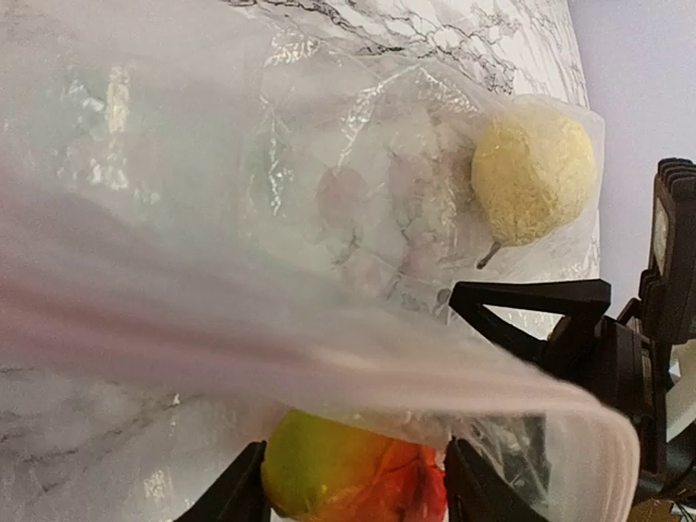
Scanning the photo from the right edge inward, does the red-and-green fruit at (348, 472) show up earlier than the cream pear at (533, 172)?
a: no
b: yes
a
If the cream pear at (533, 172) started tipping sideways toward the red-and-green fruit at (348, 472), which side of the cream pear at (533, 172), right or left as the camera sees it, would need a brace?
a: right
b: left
b
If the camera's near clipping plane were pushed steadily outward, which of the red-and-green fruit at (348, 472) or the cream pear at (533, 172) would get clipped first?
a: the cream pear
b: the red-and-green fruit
b
